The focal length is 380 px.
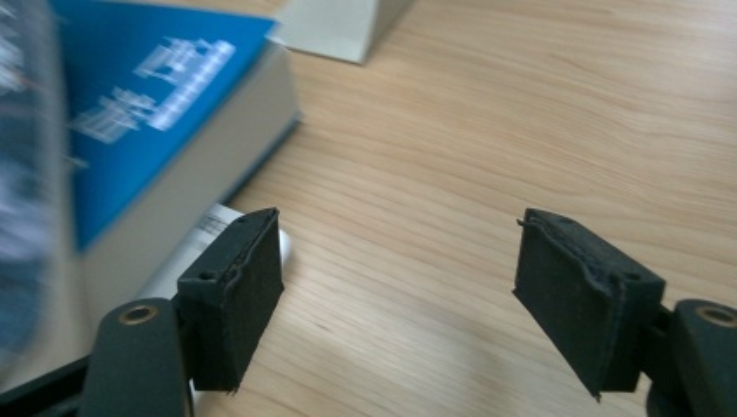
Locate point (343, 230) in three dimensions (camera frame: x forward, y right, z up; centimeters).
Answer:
(15.8, -1.0, -0.9)

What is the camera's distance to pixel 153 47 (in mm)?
157

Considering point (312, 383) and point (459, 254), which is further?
point (459, 254)

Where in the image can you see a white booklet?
[204,238]

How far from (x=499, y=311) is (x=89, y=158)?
153 mm

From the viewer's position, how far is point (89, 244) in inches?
4.37

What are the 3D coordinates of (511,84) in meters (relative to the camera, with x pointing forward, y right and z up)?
(0.202, 0.077, 0.067)

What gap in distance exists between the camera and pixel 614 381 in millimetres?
66

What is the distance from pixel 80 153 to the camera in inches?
5.19

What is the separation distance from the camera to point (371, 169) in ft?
0.58

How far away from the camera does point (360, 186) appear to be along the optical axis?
0.559 ft

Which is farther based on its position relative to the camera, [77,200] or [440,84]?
[440,84]

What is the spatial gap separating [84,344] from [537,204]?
0.16 metres

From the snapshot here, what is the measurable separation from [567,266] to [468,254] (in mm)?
72

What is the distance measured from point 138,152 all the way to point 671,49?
0.27 meters

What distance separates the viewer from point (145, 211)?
0.12 meters

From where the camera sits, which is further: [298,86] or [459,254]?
[298,86]

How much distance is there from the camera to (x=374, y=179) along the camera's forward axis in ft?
0.56

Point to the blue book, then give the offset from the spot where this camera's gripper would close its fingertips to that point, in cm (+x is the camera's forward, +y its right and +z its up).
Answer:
[148, 96], offset (3.0, -9.2, 4.9)
